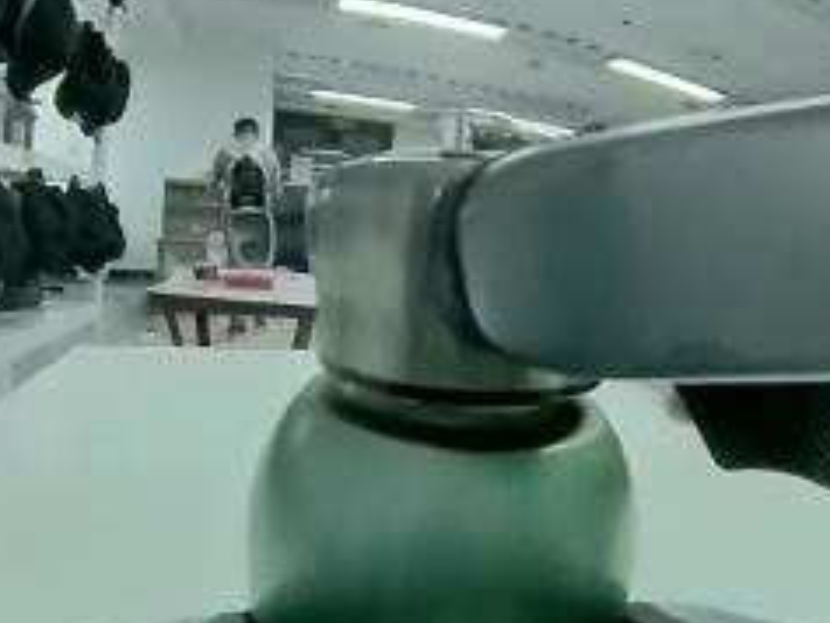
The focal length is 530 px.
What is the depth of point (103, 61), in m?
1.17
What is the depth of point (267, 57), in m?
4.24
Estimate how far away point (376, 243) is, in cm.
7.6
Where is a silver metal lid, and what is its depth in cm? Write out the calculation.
Position in the image: (383, 260)
Opposite edges: (439, 154), (453, 392)
Apparent span = sqrt((453 - 439)**2 + (392 - 154)**2) = 238 px
True span ~ 3.4 cm
Distance = focal length * true span / apparent span = 530 * 3.4 / 238 = 7.6 cm
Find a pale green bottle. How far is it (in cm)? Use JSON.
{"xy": [439, 516], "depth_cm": 7.8}
